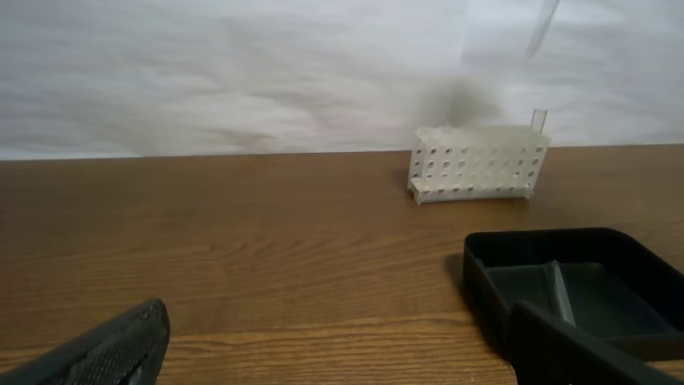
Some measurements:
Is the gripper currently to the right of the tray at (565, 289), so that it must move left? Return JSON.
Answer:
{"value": false}
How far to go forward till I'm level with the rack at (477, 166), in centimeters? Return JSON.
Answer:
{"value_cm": 38.6}
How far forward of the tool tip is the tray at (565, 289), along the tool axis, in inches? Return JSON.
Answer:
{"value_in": 8.4}
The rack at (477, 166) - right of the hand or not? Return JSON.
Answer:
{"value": true}
